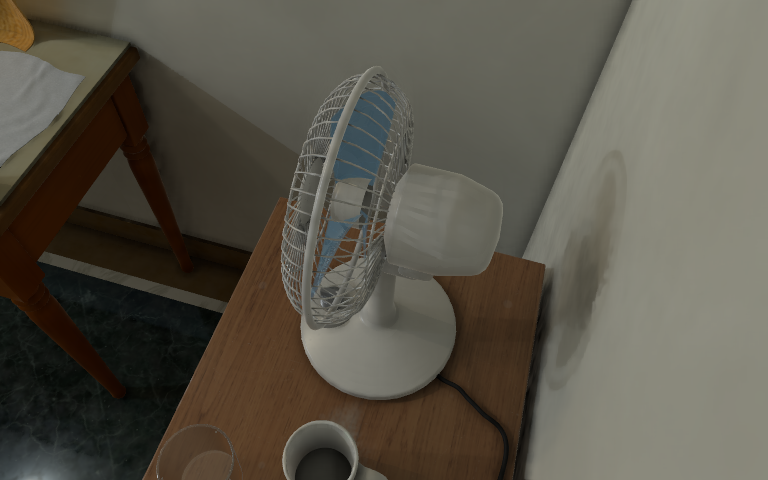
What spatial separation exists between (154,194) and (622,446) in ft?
4.215

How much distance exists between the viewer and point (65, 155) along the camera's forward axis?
3.603 ft

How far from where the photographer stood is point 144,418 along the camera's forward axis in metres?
1.543

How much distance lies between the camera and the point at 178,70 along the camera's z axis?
47.22 inches

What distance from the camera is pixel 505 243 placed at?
4.453ft

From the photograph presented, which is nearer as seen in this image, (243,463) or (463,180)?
(463,180)

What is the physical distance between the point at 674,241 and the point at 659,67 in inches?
9.69

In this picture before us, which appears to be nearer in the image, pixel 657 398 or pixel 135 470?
pixel 657 398

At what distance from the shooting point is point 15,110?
41.55 inches

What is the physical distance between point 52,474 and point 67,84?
0.946 meters

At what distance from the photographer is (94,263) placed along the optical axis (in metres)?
1.789

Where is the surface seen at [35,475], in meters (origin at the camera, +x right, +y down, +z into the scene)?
(-0.835, 0.564, 1.456)

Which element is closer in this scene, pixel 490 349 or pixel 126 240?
pixel 490 349

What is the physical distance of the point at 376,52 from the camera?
1028 mm

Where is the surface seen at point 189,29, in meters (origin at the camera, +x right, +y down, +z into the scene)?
(-0.353, -0.382, 1.104)

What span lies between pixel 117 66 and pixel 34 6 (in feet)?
0.697

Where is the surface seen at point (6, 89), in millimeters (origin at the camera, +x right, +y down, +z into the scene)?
(-673, -268, 1083)

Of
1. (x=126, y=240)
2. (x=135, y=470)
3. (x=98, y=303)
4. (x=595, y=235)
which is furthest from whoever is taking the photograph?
(x=126, y=240)

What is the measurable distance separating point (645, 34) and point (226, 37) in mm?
718

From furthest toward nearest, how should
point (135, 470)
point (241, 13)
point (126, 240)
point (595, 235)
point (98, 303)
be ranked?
1. point (126, 240)
2. point (98, 303)
3. point (135, 470)
4. point (241, 13)
5. point (595, 235)

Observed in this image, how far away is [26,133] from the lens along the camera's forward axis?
1.025 meters

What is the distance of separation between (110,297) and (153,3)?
0.949 m

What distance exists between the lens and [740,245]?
32.7 centimetres
